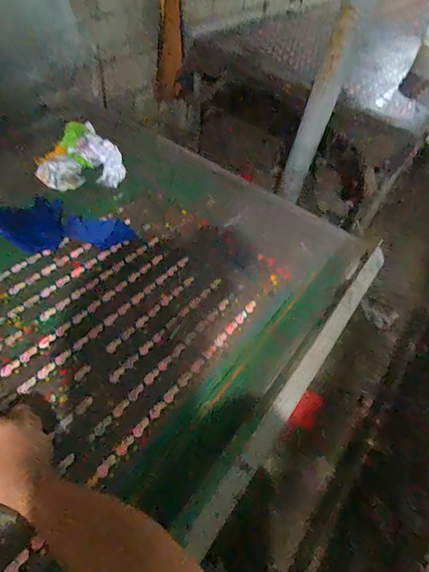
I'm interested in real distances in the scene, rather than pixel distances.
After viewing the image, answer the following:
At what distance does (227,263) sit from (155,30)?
2.300 meters

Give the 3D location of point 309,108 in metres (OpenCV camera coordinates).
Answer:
(0.439, -0.816, 1.575)

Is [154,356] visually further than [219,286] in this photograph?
No

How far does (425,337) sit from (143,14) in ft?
8.927

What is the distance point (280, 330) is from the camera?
76.0cm

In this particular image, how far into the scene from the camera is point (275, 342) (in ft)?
2.431

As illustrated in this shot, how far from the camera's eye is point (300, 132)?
1.674 m

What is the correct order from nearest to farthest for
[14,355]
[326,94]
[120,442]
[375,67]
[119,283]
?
1. [120,442]
2. [14,355]
3. [119,283]
4. [326,94]
5. [375,67]

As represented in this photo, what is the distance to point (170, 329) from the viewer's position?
2.407ft

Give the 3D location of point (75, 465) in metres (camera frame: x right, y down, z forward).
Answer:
(-0.218, 0.283, 0.540)

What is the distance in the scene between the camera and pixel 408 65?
2.135 meters

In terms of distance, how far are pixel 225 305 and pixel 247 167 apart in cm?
193.0

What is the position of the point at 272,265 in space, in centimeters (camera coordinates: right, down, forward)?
(15.2, -5.5, 89.6)

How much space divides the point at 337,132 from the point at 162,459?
1.842 metres

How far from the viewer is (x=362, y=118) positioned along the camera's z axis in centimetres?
174.1

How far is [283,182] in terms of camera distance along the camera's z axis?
6.144 feet

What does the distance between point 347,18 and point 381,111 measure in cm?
51.1

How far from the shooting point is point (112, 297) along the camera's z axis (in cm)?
76.5

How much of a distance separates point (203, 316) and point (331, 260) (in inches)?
15.98

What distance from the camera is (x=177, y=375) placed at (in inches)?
26.10

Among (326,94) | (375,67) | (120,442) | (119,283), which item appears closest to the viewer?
(120,442)

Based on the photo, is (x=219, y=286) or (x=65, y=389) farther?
(x=219, y=286)

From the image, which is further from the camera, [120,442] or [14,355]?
[14,355]
